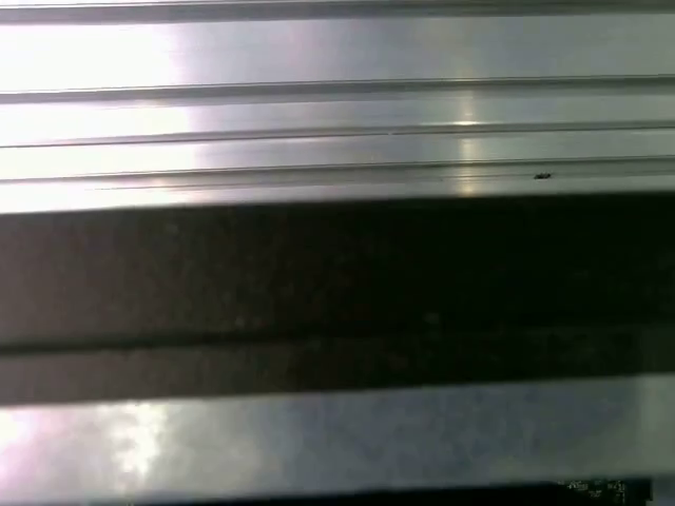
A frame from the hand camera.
distance from camera to pixel (493, 100) = 0.205m
dist pixel (493, 100) to pixel (215, 148) = 0.139m
camera depth of pixel (299, 102) = 0.201m
pixel (355, 83) z-depth = 0.201m
lens-to-pixel (215, 148) distance = 0.205m
depth to pixel (409, 49) = 0.200m
